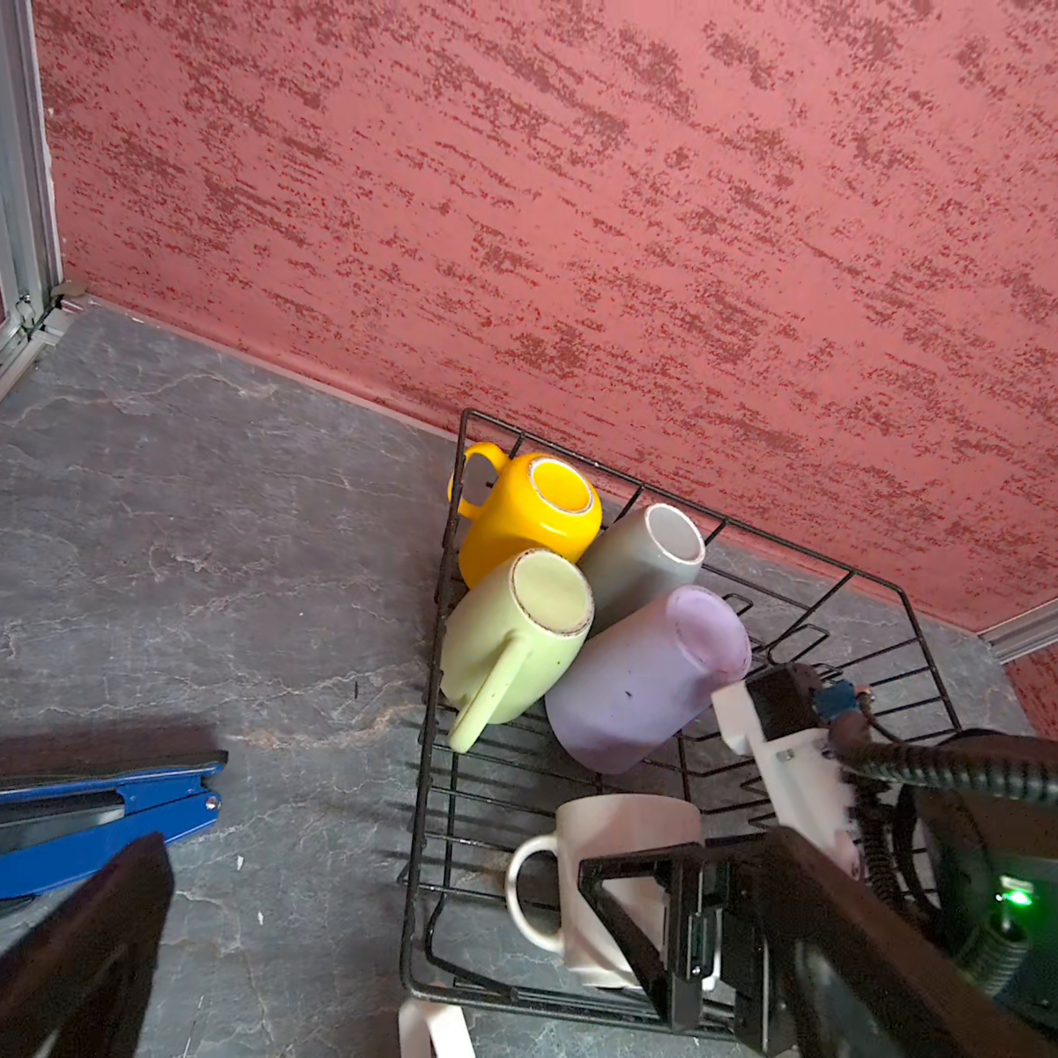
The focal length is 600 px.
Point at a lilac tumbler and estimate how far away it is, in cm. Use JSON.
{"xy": [649, 670], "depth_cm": 35.5}
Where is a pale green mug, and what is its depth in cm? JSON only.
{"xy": [519, 622], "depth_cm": 34.2}
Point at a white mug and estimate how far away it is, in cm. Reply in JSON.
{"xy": [607, 824], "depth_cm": 32.5}
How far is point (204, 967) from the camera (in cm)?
30.3
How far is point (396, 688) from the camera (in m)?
0.426
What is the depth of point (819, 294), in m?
0.476
